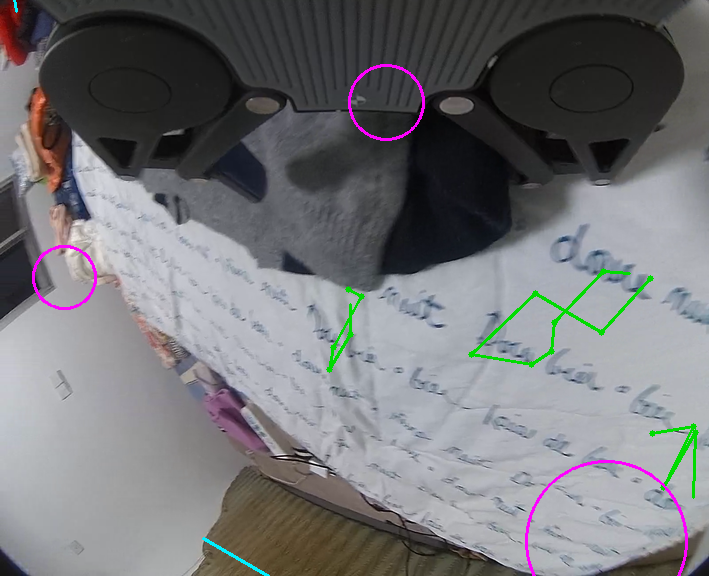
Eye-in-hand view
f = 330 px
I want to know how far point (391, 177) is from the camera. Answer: 5.5 in
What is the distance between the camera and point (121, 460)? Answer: 54.0 in
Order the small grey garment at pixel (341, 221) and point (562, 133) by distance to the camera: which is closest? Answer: Point (562, 133)
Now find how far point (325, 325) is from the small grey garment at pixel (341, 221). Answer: 4.6 in
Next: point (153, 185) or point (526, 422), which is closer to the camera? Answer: Point (526, 422)
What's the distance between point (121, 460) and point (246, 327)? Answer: 76.5 in
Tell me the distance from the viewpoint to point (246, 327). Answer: 14.5 in
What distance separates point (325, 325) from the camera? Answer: 10.1 in
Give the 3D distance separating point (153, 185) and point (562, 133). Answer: 16.4 in
